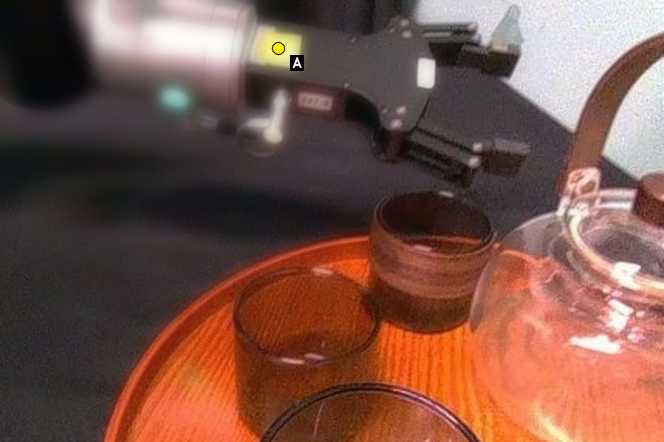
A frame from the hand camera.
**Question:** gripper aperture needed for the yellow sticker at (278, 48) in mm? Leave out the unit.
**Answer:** 22

